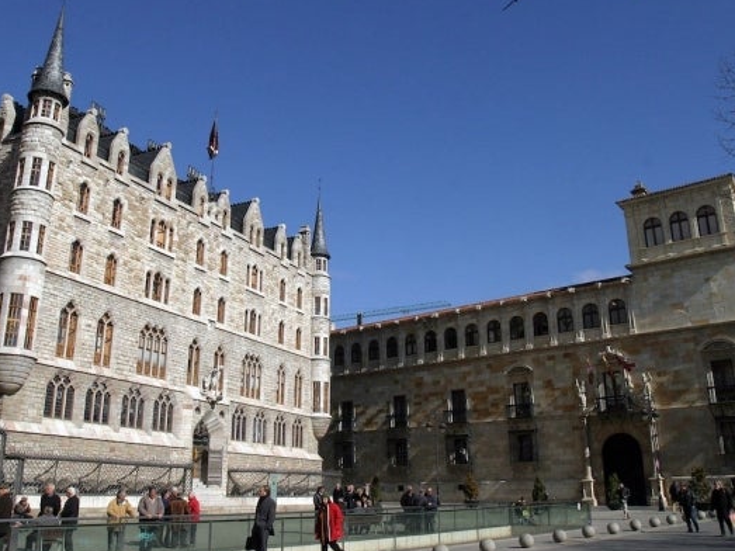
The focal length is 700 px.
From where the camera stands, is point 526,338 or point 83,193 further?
point 526,338

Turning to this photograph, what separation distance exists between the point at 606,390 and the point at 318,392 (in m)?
18.3

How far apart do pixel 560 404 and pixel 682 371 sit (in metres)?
7.33

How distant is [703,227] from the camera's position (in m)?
40.9

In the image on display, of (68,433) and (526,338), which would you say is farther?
(526,338)

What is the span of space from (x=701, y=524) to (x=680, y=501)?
376 centimetres

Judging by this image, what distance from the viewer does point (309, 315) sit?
48539mm

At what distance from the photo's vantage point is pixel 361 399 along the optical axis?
5210cm

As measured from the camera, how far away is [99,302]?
3063cm

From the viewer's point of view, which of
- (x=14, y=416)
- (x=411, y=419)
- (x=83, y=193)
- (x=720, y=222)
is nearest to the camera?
(x=14, y=416)

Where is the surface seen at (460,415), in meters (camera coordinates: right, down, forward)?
(6.15, 9.27, 46.91)

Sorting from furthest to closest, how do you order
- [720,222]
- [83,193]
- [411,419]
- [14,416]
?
[411,419], [720,222], [83,193], [14,416]

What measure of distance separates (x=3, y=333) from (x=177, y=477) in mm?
11249

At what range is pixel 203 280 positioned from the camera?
3797cm

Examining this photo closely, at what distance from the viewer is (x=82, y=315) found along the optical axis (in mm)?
29672

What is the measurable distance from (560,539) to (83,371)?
64.3ft

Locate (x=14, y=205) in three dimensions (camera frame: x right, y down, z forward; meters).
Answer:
(-13.86, -2.74, 27.44)

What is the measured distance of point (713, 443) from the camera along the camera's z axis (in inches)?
1477

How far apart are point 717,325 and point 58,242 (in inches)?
1328

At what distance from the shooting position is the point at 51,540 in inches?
483

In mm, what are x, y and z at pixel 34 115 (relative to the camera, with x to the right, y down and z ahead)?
(-13676, -6549, 28558)

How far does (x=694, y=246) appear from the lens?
40.8m

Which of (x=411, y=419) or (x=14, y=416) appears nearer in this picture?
(x=14, y=416)
